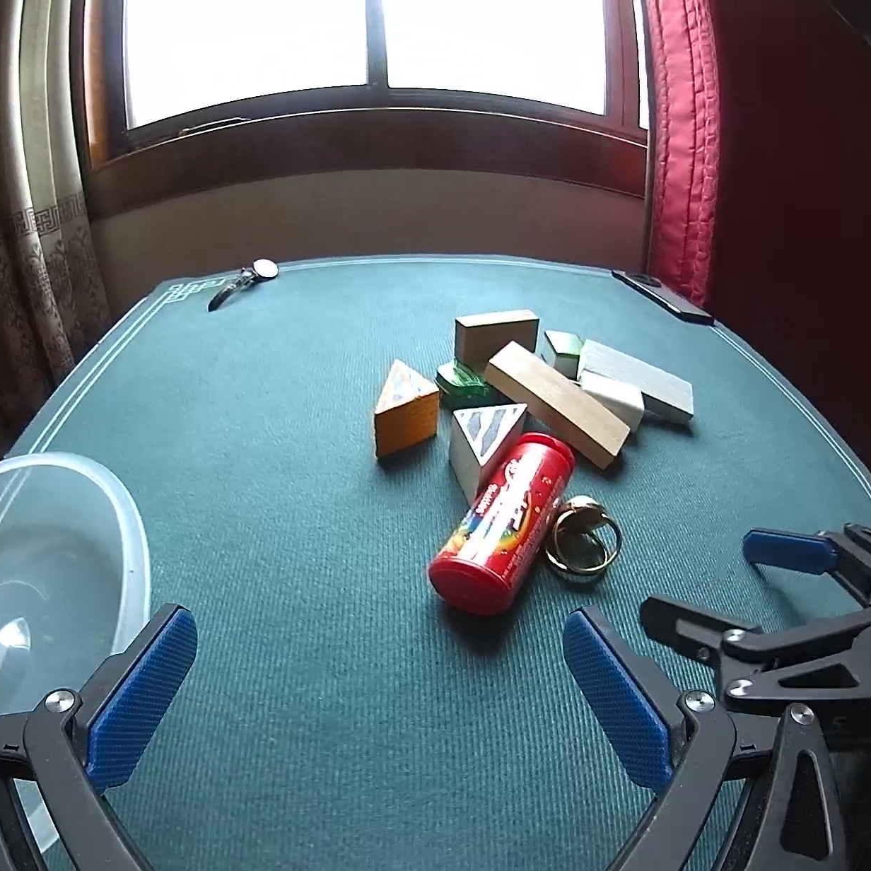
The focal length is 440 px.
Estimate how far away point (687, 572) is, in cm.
17.0
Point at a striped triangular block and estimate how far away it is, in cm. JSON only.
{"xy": [483, 439], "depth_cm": 19.6}
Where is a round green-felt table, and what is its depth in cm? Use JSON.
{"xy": [271, 495], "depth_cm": 21.6}
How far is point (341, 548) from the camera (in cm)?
19.1
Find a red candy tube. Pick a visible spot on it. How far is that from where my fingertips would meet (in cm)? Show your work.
Where the fingertips would meet: at (375, 591), depth: about 13.1 cm
Red candy tube: at (501, 524), depth: about 16.1 cm
Ahead = object depth - fingertip depth = 16.1 - 13.1 = 3.0 cm
Right of the fingertips: about 4.8 cm
Down from the fingertips: about -1.7 cm
Straight-line distance = sqrt(ahead^2 + right^2 + down^2) = sqrt(3.0^2 + 4.8^2 + (-1.7)^2) = 5.9 cm
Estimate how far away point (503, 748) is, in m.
0.125
